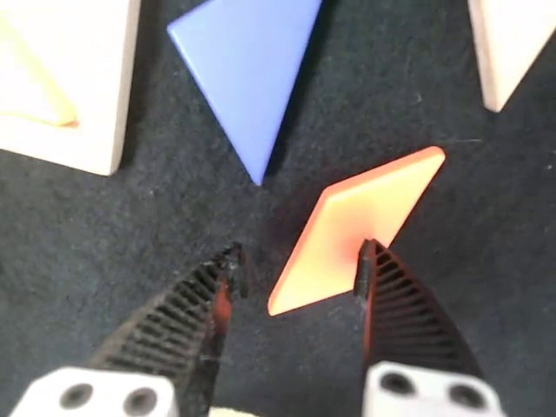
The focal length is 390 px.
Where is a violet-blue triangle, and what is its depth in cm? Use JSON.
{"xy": [248, 65], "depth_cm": 10.2}
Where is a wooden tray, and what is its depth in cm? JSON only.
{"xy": [77, 130], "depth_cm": 11.1}
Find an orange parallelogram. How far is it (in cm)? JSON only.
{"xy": [356, 227], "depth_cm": 12.2}
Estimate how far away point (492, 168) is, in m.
0.121
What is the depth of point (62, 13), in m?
0.100
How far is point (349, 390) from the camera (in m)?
0.160
